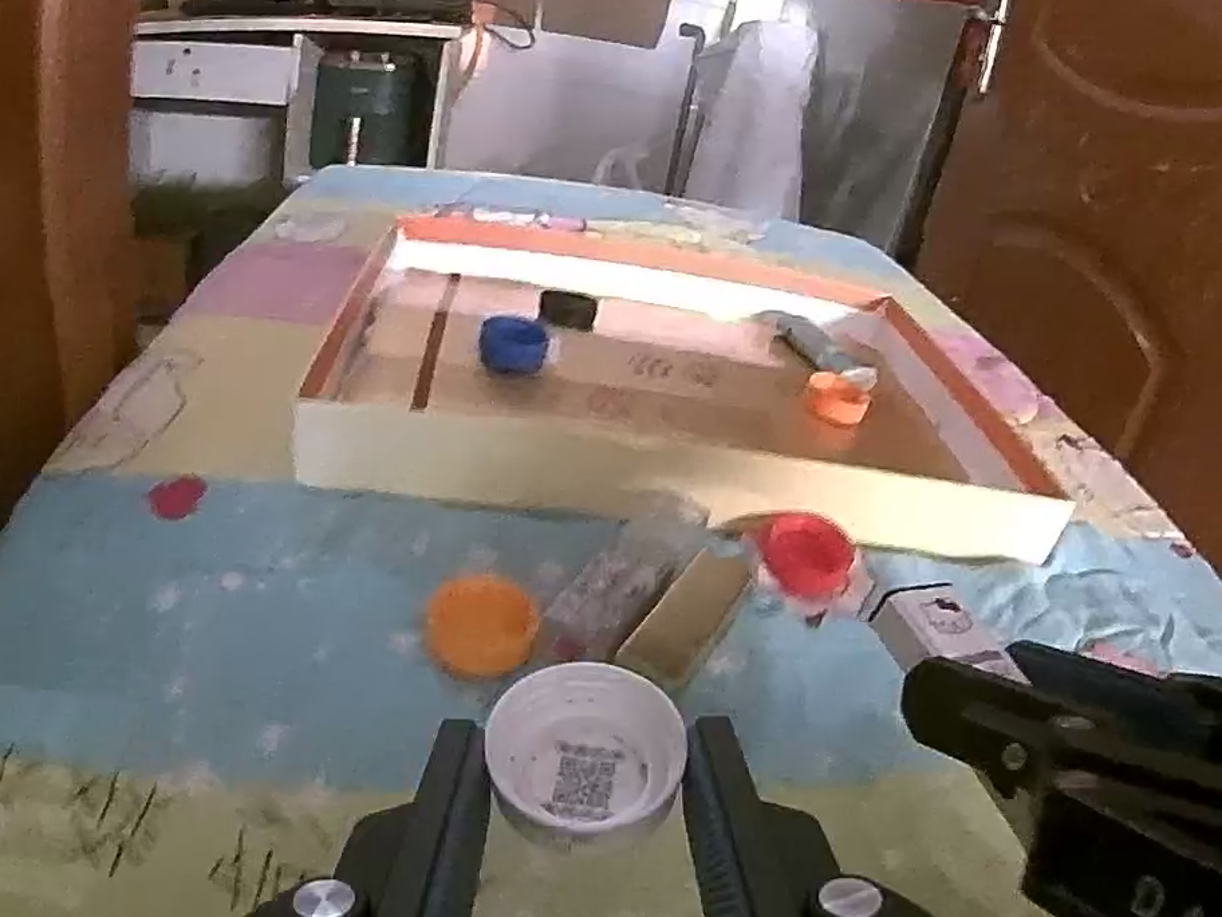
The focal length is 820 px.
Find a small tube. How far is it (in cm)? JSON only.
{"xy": [818, 345], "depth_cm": 42.3}
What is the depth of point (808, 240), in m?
0.704
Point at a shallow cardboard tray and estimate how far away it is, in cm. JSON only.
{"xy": [868, 506], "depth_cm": 28.5}
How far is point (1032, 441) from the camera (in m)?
0.421
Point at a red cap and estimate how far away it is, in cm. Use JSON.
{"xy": [804, 553], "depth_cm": 27.2}
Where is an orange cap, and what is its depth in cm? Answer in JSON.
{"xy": [480, 622], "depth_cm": 21.9}
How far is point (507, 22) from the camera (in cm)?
183.2
